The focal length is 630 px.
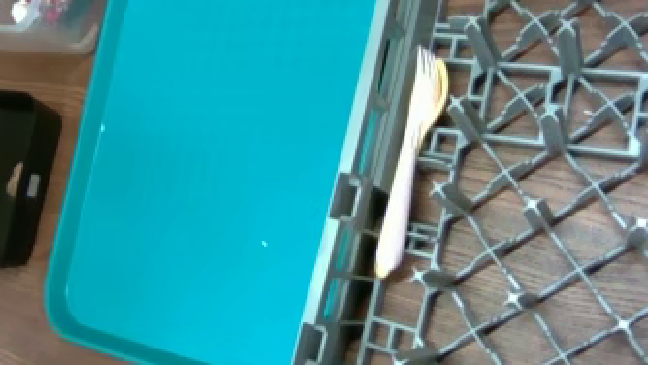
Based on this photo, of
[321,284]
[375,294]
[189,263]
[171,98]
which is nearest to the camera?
[321,284]

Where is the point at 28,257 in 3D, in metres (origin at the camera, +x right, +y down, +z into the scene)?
(-0.307, 0.078, 0.621)

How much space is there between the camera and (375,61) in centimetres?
40.1

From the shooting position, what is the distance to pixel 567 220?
1.423 feet

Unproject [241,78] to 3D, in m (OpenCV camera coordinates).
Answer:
(-0.075, -0.093, 0.559)

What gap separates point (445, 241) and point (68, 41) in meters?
0.429

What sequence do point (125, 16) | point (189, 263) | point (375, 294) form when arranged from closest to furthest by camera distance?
1. point (375, 294)
2. point (189, 263)
3. point (125, 16)

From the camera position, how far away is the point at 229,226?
0.534 meters

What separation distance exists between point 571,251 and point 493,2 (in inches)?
7.15

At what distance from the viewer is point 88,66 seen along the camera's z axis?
642 mm

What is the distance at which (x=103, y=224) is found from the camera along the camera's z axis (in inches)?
23.21

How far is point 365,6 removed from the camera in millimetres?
525

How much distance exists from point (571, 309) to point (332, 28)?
280mm

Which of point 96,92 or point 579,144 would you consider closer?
point 579,144

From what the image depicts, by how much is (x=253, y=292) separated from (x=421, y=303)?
5.51 inches

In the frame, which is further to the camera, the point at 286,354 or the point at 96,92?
the point at 96,92

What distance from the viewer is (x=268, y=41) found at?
0.555 metres

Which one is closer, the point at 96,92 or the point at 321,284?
the point at 321,284

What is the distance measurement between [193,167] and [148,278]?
0.108m

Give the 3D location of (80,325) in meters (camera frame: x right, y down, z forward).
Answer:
(-0.232, 0.136, 0.577)

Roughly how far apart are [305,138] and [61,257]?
27.4 cm

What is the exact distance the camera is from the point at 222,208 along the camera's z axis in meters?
0.541

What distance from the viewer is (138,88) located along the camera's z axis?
1.987 feet
